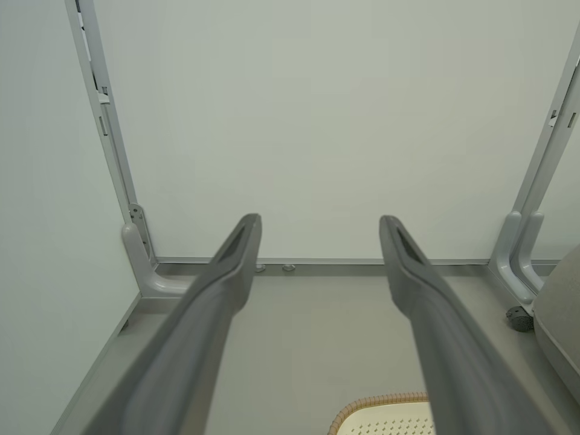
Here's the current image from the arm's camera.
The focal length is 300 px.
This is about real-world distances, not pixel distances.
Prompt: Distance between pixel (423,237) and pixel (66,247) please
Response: Between pixel (423,237) and pixel (66,247), the distance is 76.1 centimeters.

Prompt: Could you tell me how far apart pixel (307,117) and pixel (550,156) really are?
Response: In the real scene, pixel (307,117) and pixel (550,156) are separated by 59.9 centimeters, point to point.

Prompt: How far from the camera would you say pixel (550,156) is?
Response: The distance from the camera to pixel (550,156) is 66.0 centimeters.

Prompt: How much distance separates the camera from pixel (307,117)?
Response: Relative to the camera, pixel (307,117) sits at a depth of 62.7 centimeters.

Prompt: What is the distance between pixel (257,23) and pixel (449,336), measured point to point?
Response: The straight-line distance between pixel (257,23) and pixel (449,336) is 62.5 centimeters.

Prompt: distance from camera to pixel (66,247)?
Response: The depth of pixel (66,247) is 46.9 centimeters.

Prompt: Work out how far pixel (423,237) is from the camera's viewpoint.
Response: Pixel (423,237) has a depth from the camera of 77.1 centimeters.

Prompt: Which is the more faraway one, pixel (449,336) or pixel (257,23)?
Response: Comparing pixel (449,336) with pixel (257,23), the object at greater depth is pixel (257,23).

